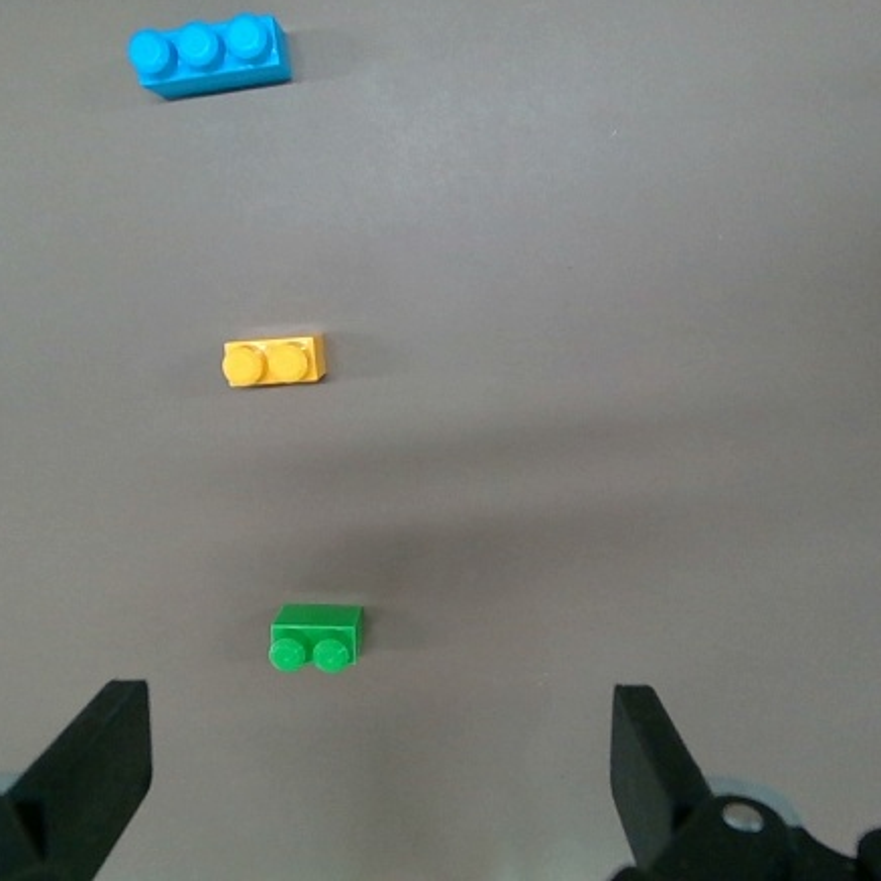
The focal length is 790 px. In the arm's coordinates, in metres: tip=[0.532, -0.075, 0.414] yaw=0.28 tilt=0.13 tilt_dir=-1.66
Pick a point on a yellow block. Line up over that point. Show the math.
Yellow block: pixel (251, 360)
Going straight down, the gripper lands at: (447, 369)
Gap right in the image: about -0.132 m
Gap up in the image: about 0.016 m
Image right, in the arm's axes = (cos(yaw), sin(yaw)) = (cos(0.28), sin(0.28)) = (0.961, 0.276)
Image up, in the arm's axes = (-sin(yaw), cos(yaw)) = (-0.276, 0.961)
Move = gap right * image right + gap up * image up = -0.132 * (0.961, 0.276) + 0.016 * (-0.276, 0.961) = (-0.131, -0.021) m
New position = tip + move = (0.532, -0.075) + (-0.131, -0.021) = (0.401, -0.096) m
Distance to move = sqrt((-0.131)^2 + (-0.021)^2) = 0.133 m
Already lined up (within 0.02 m)? 0.133 >= 0.02, so no
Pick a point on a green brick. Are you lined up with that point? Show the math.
Green brick: pixel (310, 633)
Going straight down, the gripper lands at: (447, 369)
Gap right in the image: about -0.102 m
Gap up in the image: about -0.188 m
Image right, in the arm's axes = (cos(yaw), sin(yaw)) = (cos(0.28), sin(0.28)) = (0.961, 0.276)
Image up, in the arm's axes = (-sin(yaw), cos(yaw)) = (-0.276, 0.961)
Move = gap right * image right + gap up * image up = -0.102 * (0.961, 0.276) + (-0.188) * (-0.276, 0.961) = (-0.046, -0.209) m
New position = tip + move = (0.532, -0.075) + (-0.046, -0.209) = (0.486, -0.284) m
Distance to move = sqrt((-0.046)^2 + (-0.209)^2) = 0.214 m
Lined up (within 0.02 m)? 0.214 >= 0.02, so no
